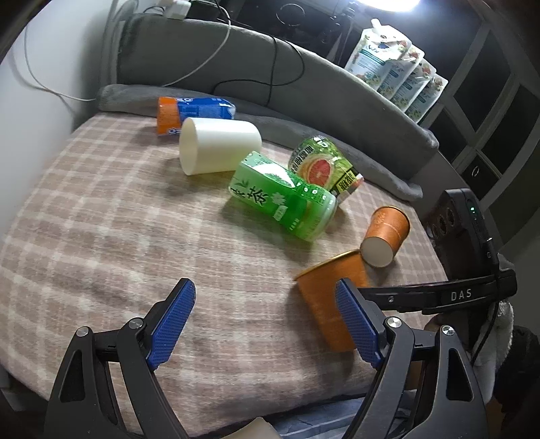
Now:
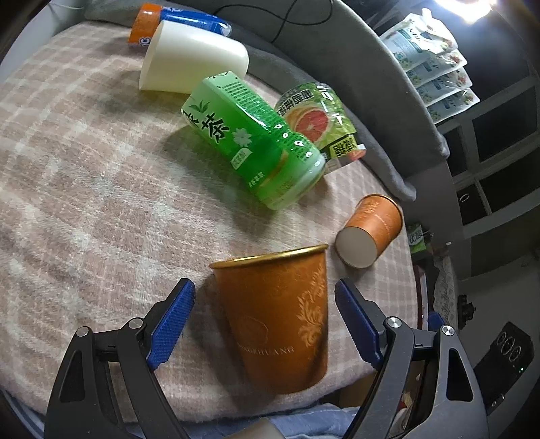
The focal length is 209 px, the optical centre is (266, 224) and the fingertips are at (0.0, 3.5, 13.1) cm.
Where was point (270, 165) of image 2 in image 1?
[301, 212]
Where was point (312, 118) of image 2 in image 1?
[318, 166]
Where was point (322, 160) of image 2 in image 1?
[334, 198]
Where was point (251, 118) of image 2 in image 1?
[280, 184]
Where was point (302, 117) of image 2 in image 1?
[311, 168]
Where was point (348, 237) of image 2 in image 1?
[368, 246]
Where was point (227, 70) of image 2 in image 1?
[251, 151]
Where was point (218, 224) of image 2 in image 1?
[277, 259]
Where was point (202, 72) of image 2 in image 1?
[234, 155]
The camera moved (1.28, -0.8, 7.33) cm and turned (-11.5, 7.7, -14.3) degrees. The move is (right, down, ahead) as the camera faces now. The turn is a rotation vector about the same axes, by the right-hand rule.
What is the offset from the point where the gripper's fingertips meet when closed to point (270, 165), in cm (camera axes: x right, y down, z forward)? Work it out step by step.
Match in image 1: (301, 212)
Lens distortion: small
Corrected for the turn = (301, 212) rotated by (11.5, -7.7, 14.3) degrees = (281, 175)
Disparity in x = 281 − 270 = 11 px
Pixels from centre = 281 − 266 = 15 px
Depth = (focal length × move right − pixels from centre × move ahead) ÷ disparity = (209 × 1.28 − 15 × 7.33) ÷ 11 = (267.52 − 109.95) ÷ 11 = 157.57 ÷ 11 = 14.3 cm
Right of the camera = (x − centre x) × depth ÷ focal length = (270 − 266) × 14.3 ÷ 209 = 0.3 cm
Down from the camera = (y − centre y) × depth ÷ focal length = (165 − 224) × 14.3 ÷ 209 = -4.0 cm
From the fingertips = (right, down, depth) − fingertips = (0.3, -4.0, 14.3) − (0.0, 3.5, 13.1) = (0.3, -7.5, 1.2) cm
Would the fingertips close on that exact spot? no
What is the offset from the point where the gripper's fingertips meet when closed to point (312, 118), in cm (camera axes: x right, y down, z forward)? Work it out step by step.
Match in image 1: (318, 166)
Lens distortion: too large to triangulate
Estimated depth ≈ 19.0 cm
Right of the camera ≈ 4.8 cm
Down from the camera ≈ -10.9 cm
From the fingertips = (right, down, depth) − fingertips = (4.8, -10.9, 19.0) − (0.0, 3.5, 13.1) = (4.8, -14.4, 5.9) cm
Would the fingertips close on that exact spot? no
